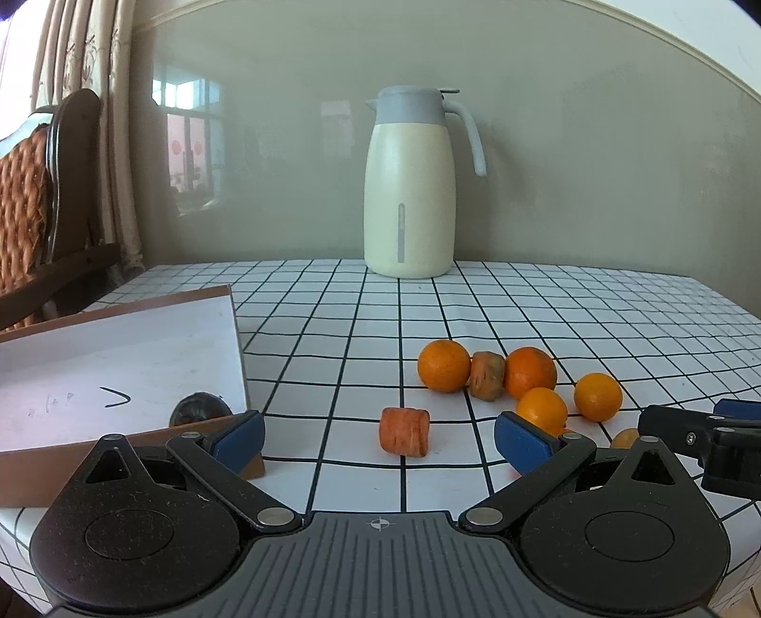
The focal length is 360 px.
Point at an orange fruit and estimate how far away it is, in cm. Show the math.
Pixel: (442, 361)
Endpoints: (417, 366), (470, 366)
Size in the image = 470 − 417 = 53 px
Physical size ≈ 3.7 cm
Distance from the camera = focal length × physical size ÷ size in the image = 360 × 3.7 ÷ 53 = 25.1 cm
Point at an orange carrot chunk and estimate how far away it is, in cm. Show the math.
Pixel: (403, 430)
Endpoints: (378, 431), (428, 433)
Size in the image = √((428 − 378)² + (433 − 431)²) = 50 px
Physical size ≈ 2.8 cm
Distance from the camera = focal length × physical size ÷ size in the image = 360 × 2.8 ÷ 50 = 20.2 cm
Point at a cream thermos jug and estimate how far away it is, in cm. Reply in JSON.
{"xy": [410, 196], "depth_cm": 43.9}
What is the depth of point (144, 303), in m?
0.298
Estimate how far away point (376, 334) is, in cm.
33.9
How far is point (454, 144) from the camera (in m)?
0.521
